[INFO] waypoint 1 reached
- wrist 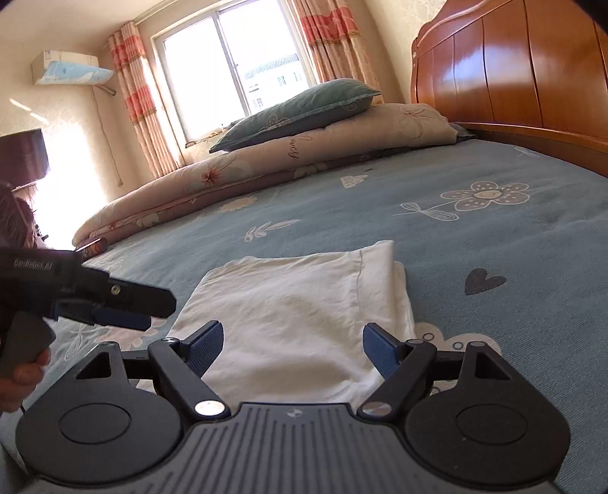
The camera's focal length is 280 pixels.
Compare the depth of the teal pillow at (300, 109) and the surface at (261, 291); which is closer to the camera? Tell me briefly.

The surface at (261, 291), I think.

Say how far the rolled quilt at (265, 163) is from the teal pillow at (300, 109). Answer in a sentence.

It's about 25.4 cm.

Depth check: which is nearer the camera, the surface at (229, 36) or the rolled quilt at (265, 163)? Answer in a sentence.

The rolled quilt at (265, 163) is the nearer one.

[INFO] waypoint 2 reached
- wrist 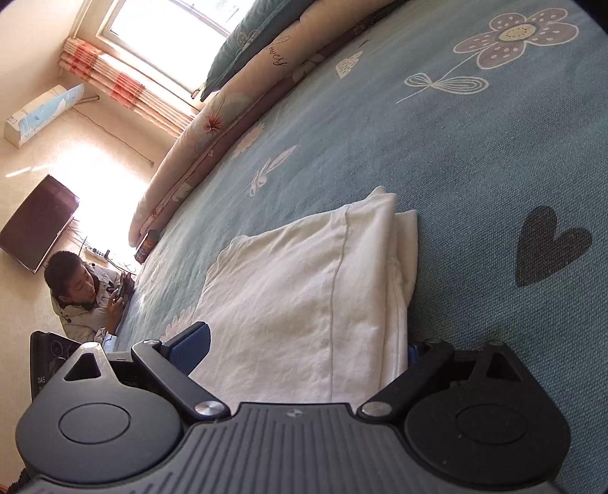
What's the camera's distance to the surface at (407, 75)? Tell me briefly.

Close to 25.5 cm.

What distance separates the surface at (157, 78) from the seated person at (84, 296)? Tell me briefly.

Around 226.0 cm, point to point.

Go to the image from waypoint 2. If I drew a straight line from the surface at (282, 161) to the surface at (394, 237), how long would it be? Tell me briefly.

roughly 29.7 cm

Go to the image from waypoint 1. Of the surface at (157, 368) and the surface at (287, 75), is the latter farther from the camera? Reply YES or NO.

YES

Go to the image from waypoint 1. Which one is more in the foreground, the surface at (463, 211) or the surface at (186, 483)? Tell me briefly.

The surface at (186, 483), by the look of it.

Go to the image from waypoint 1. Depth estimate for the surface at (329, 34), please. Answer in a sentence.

I'd say 181.9 cm.

